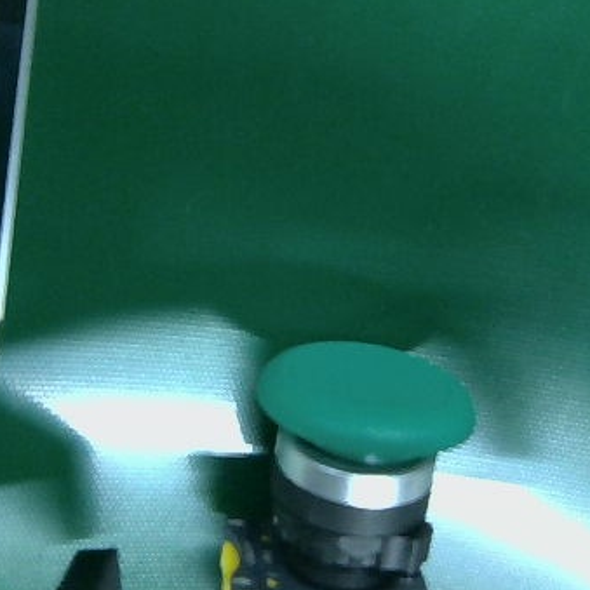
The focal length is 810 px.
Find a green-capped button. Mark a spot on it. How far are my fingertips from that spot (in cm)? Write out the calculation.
Where the fingertips would meet: pixel (361, 565), depth: about 16.0 cm
Green-capped button: pixel (369, 402), depth: about 14.2 cm
Ahead = object depth - fingertip depth = 14.2 - 16.0 = -1.8 cm
Right of the fingertips: about 0.0 cm
Down from the fingertips: about -3.5 cm
Straight-line distance = sqrt(ahead^2 + right^2 + down^2) = sqrt((-1.8)^2 + 0.0^2 + (-3.5)^2) = 3.9 cm
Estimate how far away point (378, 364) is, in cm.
15.0
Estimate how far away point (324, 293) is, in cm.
15.3
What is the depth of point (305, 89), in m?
0.144
